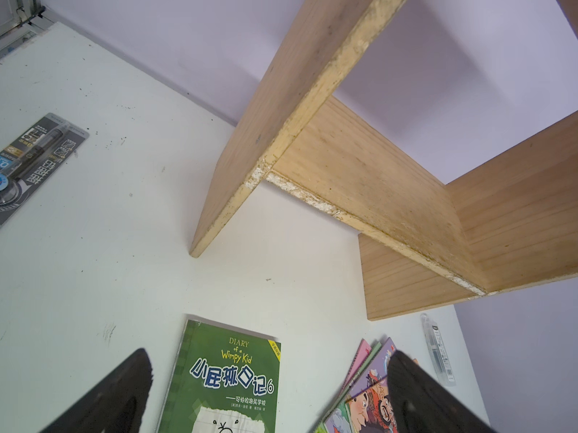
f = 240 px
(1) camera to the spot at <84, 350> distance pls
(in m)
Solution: Its depth is about 0.243 m.
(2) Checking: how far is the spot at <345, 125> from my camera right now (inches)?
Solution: Around 14.3 in.
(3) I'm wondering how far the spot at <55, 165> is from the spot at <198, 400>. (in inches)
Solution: Best guess: 13.4 in.
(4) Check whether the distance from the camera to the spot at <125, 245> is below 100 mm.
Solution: Nope
